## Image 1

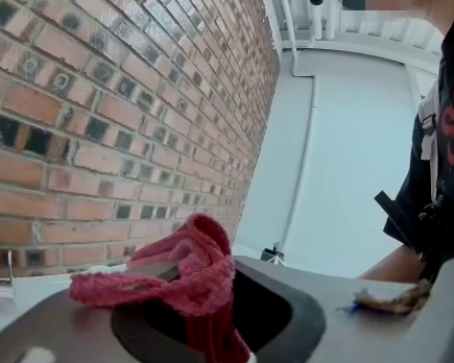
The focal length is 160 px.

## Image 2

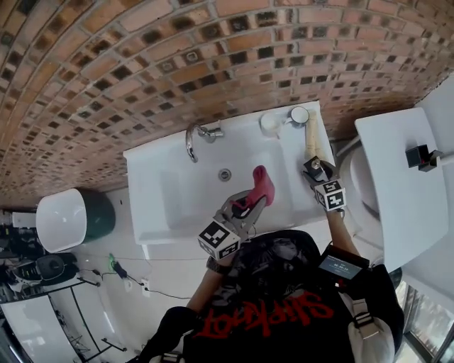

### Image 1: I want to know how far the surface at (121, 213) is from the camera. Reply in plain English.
38.7 cm from the camera.

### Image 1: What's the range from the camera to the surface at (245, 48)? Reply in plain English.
Depth: 72.5 cm.

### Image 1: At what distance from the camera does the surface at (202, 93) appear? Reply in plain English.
It's about 55.2 cm away.

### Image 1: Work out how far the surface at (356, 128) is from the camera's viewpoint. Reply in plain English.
Looks like 101.6 cm.

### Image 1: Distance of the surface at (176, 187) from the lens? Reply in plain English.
It's 56.3 cm away.

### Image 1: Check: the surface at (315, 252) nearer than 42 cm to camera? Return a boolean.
false

